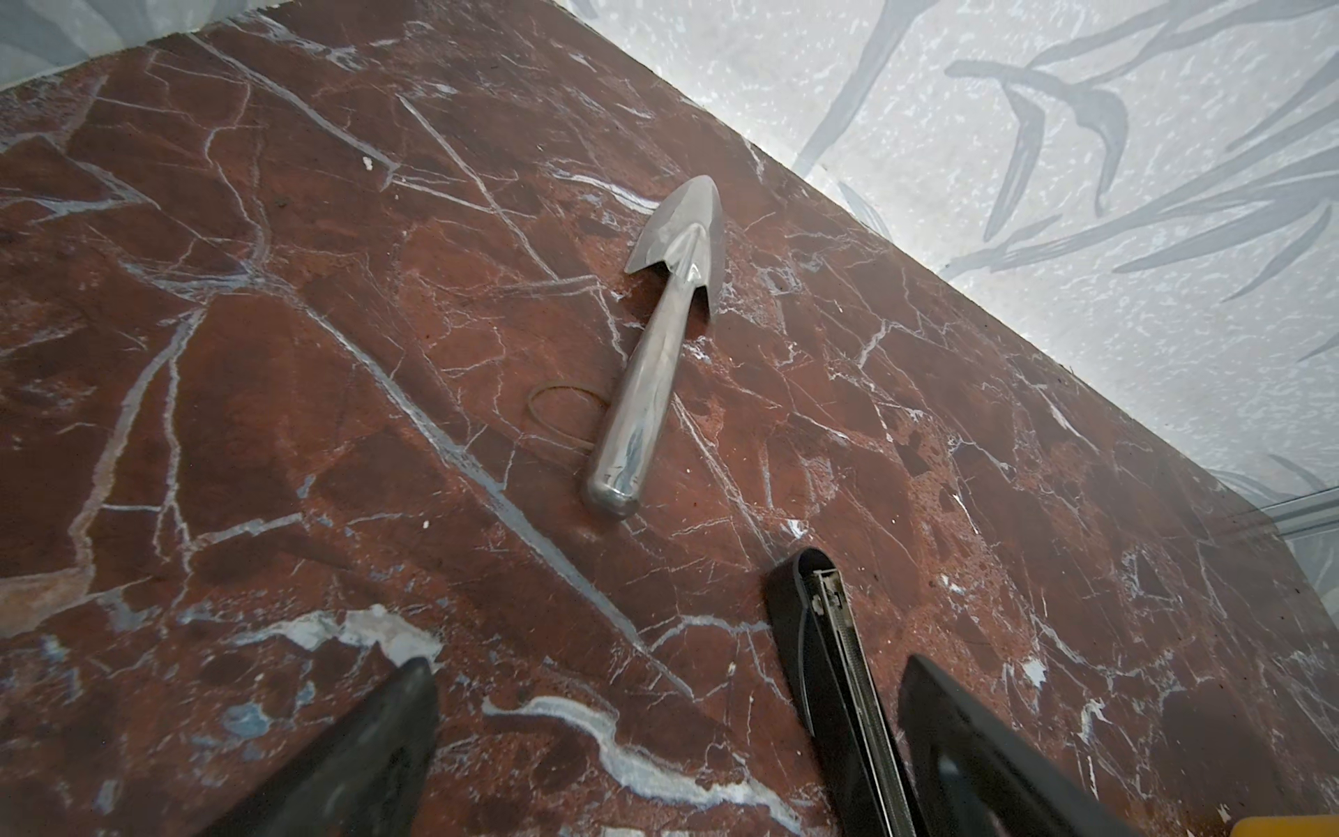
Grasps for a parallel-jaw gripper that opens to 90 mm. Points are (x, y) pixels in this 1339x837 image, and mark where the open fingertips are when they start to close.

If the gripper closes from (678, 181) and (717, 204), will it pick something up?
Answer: No

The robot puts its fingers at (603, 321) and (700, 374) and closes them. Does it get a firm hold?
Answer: Yes

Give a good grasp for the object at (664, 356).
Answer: [[637, 301], [690, 330]]

